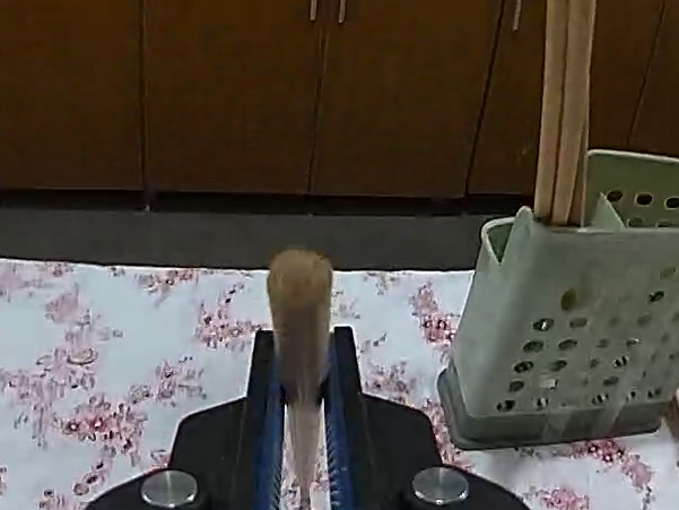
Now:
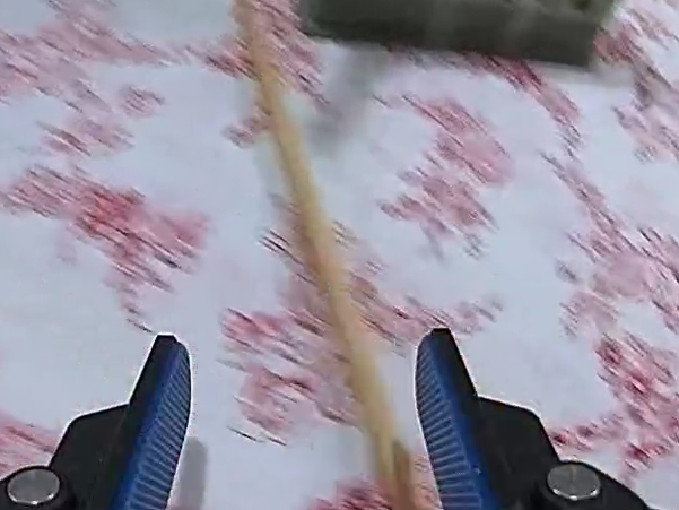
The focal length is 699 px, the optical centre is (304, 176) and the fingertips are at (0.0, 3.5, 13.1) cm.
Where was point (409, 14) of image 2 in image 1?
[533, 425]
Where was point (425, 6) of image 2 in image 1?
[544, 419]
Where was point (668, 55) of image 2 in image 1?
out of view
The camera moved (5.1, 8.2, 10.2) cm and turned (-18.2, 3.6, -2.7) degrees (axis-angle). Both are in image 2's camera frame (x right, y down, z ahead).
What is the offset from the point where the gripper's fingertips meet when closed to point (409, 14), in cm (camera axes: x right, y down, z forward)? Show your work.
Same point in image 1: (533, 425)
Lens distortion: too large to triangulate
Depth by eye ≈ 25.2 cm
Right of the camera ≈ 3.9 cm
Down from the camera ≈ -6.0 cm
Offset = (right, down, depth) − fingertips = (3.9, -6.0, 25.2) − (0.0, 3.5, 13.1) = (3.9, -9.5, 12.1) cm
Between the fingers? no
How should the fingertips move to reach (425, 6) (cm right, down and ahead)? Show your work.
Same point in image 1: (544, 419)
Lens distortion: too large to triangulate
Depth by eye ≈ 25.0 cm
Right of the camera ≈ 4.5 cm
Down from the camera ≈ -6.3 cm
Offset = (right, down, depth) − fingertips = (4.5, -6.3, 25.0) − (0.0, 3.5, 13.1) = (4.5, -9.8, 11.9) cm
Between the fingers? no
